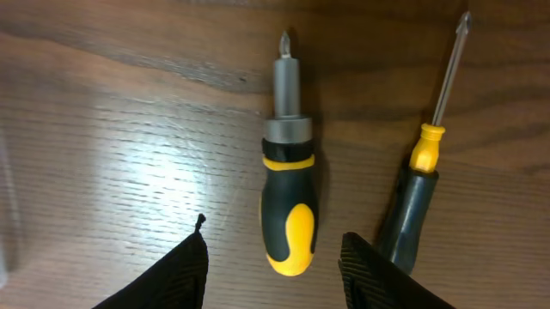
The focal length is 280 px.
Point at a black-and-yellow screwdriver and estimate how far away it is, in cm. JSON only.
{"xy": [289, 209], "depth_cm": 12.9}
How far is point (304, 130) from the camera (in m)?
0.124
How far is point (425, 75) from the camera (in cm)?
13.7
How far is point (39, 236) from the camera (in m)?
0.165
